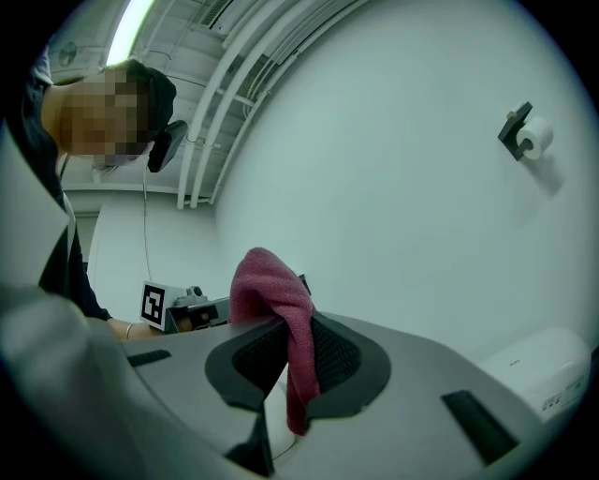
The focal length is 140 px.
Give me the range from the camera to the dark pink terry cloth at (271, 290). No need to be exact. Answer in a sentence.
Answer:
I'd estimate 94 millimeters.
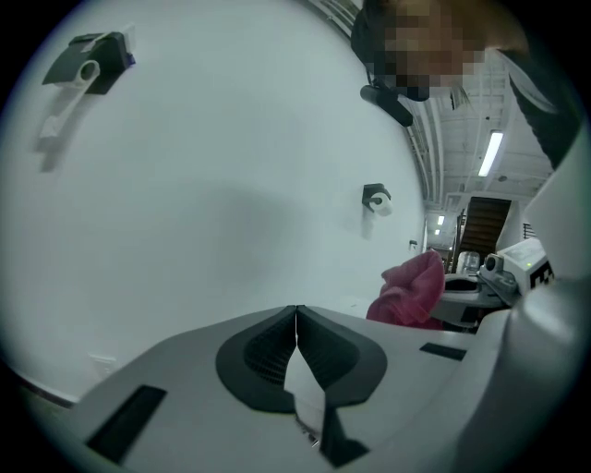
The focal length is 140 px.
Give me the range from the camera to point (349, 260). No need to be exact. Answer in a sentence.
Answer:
I'd estimate 625 millimeters.
